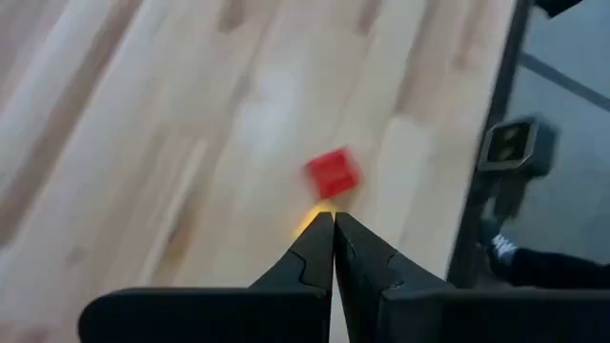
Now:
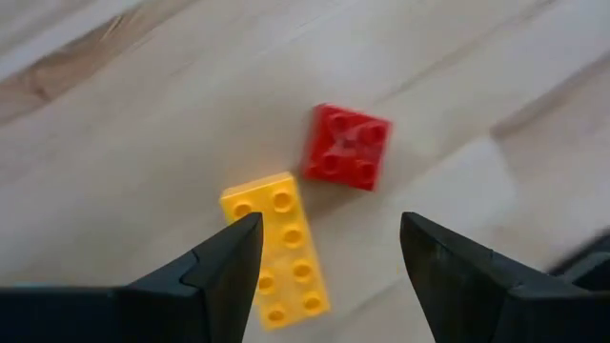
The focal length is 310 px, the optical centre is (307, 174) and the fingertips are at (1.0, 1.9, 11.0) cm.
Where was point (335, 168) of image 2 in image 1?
[334, 187]
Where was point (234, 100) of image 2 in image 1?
[264, 191]
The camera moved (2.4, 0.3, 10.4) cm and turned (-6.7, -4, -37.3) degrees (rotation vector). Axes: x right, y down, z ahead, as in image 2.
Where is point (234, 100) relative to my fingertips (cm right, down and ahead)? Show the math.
Same point in image 1: (264, 191)
Lens distortion: small
With the camera's turn undone = (264, 191) rotated by (6.7, 4, 37.3) degrees = (294, 135)
Disparity in x = 294 - 234 = 60 px
Pixels from centre = 294 - 307 = -13 px
Depth = (focal length · move right - pixels from centre · move ahead) / disparity = (310 · 2.4 - (-13) · 10.4) / 60 = (744 - (-135.2)) / 60 = 879.2 / 60 = 14.7 cm
Right of the camera = (x - centre x) · depth / focal length = (234 - 307) · 14.7 / 310 = -3.5 cm
Down from the camera = (y - centre y) · depth / focal length = (100 - 174) · 14.7 / 310 = -3.5 cm
Offset = (right, down, depth) - fingertips = (-3.5, -3.5, 14.7) - (1.0, 1.9, 11.0) = (-4.5, -5.4, 3.7) cm
If I closed now, would that point be between the fingertips? no
